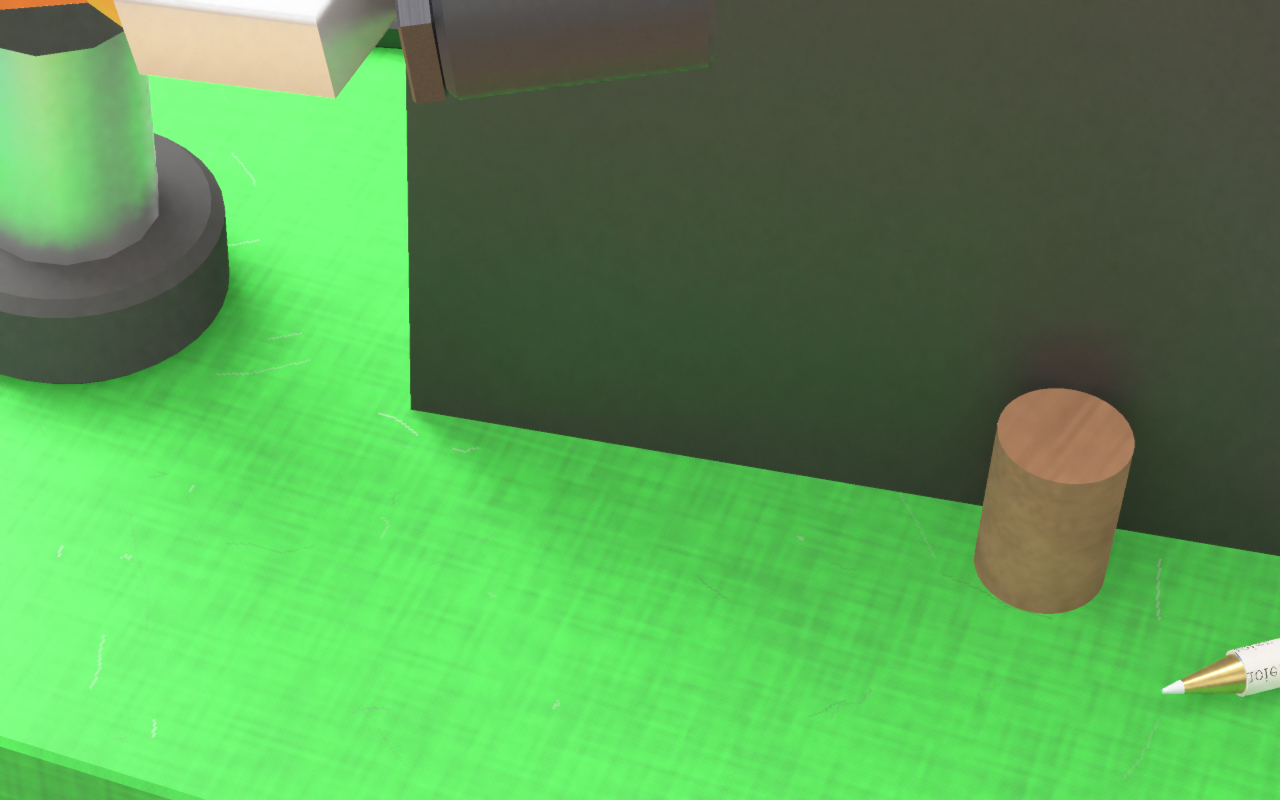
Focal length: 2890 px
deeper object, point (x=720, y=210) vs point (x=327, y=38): Point (x=720, y=210).
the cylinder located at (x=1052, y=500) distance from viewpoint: 808 mm.
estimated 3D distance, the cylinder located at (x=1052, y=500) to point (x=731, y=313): 108 mm.
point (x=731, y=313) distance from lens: 837 mm.
